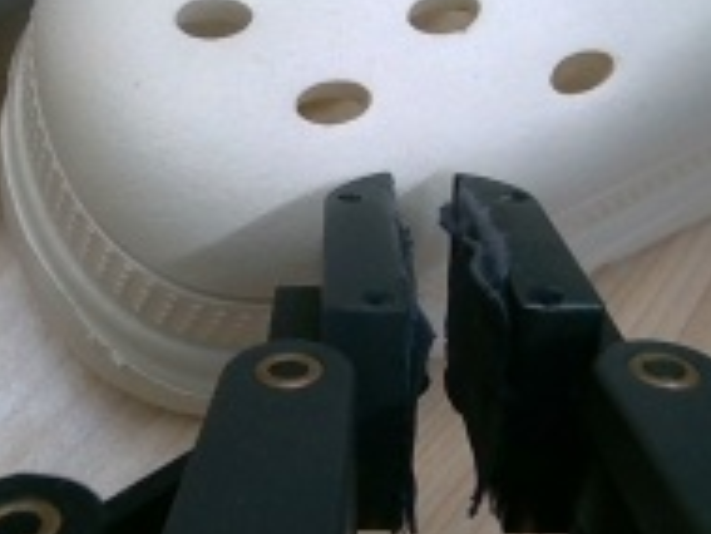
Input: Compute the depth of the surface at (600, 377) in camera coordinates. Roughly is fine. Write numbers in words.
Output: seven centimetres
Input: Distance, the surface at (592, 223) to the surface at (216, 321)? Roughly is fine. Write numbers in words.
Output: six centimetres
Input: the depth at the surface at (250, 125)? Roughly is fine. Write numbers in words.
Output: nine centimetres
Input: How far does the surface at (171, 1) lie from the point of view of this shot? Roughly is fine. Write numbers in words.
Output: nine centimetres
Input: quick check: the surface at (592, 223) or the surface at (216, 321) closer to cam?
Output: the surface at (216, 321)
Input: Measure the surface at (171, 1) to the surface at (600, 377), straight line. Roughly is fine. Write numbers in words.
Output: six centimetres
